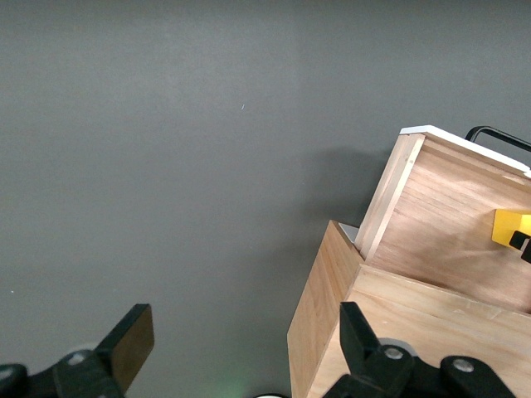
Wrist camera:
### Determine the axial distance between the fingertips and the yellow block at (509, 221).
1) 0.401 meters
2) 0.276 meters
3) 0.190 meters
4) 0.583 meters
2

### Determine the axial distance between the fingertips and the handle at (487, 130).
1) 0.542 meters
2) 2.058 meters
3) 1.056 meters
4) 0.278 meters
4

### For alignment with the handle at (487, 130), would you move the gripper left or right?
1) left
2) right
2

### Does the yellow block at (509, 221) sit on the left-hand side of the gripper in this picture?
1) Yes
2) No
2

